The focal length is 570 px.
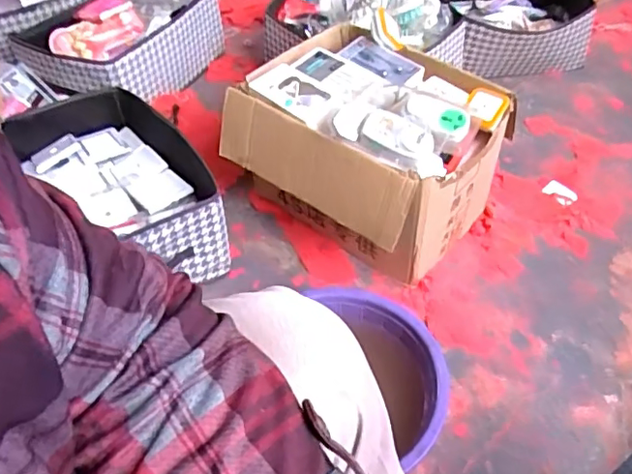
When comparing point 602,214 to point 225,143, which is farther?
point 602,214

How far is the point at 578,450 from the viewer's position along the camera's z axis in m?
0.757

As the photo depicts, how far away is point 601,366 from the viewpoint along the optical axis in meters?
0.871

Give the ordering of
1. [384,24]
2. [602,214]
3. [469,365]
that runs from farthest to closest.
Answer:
1. [602,214]
2. [384,24]
3. [469,365]

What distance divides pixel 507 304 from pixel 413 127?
36.3 cm

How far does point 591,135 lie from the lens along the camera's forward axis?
1279 millimetres

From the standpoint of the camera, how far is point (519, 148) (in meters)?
1.214

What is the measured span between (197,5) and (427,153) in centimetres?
88.7

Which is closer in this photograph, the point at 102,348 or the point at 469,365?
the point at 102,348

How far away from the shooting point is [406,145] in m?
0.803

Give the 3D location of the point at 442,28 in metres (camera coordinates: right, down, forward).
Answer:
(0.283, -0.466, 1.229)

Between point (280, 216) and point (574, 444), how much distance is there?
639 millimetres

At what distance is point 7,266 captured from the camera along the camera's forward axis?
0.199 m

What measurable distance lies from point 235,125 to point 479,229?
0.491m

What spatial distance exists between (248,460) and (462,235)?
82.5 centimetres

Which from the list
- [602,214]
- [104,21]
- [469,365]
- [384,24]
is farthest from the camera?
[104,21]

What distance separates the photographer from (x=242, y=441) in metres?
0.279

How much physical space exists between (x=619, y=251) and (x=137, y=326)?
991mm

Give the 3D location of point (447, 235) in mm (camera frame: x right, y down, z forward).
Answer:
(232, -3, 979)

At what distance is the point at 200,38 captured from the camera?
4.871 ft

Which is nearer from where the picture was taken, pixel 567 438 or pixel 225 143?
pixel 567 438

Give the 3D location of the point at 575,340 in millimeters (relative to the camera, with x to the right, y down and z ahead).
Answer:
(424, 170, 902)

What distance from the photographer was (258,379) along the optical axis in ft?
1.021
